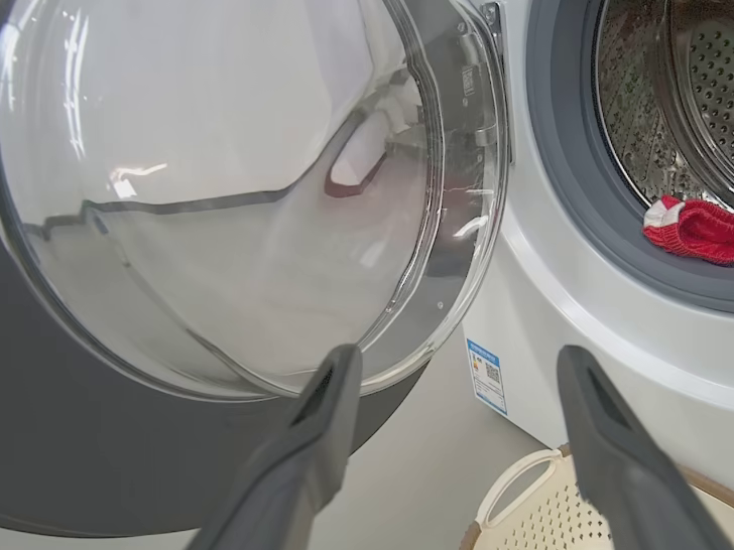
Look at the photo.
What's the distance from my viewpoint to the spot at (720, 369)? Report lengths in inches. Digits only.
14.2
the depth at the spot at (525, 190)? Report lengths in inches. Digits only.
19.0
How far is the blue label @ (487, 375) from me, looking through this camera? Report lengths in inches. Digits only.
26.2
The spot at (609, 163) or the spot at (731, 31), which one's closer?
spot at (609, 163)
